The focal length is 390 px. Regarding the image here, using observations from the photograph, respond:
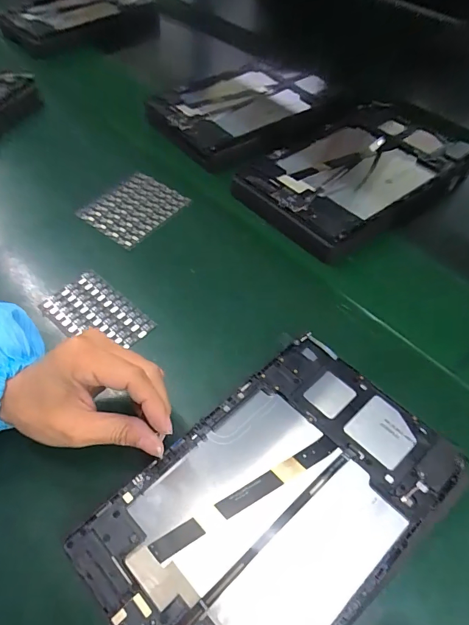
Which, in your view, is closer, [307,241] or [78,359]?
[78,359]

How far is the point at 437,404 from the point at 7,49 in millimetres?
892

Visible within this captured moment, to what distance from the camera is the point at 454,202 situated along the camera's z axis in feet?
1.618

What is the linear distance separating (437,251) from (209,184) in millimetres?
263

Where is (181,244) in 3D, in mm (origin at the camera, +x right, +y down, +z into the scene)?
(-57, -64, 411)

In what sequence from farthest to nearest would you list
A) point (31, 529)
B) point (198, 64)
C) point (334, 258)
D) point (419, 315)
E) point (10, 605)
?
point (198, 64) → point (334, 258) → point (419, 315) → point (31, 529) → point (10, 605)

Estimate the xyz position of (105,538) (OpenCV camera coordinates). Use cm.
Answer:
(-8.4, 14.6, 22.9)

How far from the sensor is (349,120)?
0.531m

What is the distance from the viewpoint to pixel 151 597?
0.689 ft

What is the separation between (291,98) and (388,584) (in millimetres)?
562

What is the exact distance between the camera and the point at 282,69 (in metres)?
0.610

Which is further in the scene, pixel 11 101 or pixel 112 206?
pixel 11 101

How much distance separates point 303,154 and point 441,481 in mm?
373

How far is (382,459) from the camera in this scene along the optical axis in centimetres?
26.9

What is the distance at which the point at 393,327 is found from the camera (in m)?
0.354

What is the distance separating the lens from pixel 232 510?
245 millimetres

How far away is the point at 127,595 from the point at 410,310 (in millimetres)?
319

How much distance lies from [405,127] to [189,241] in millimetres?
319

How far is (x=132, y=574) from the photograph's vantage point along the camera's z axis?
218 mm

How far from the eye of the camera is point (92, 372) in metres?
0.221

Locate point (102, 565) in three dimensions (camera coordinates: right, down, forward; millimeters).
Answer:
(-83, 159, 220)

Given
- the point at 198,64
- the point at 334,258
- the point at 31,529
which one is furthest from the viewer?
the point at 198,64

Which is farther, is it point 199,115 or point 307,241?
point 199,115
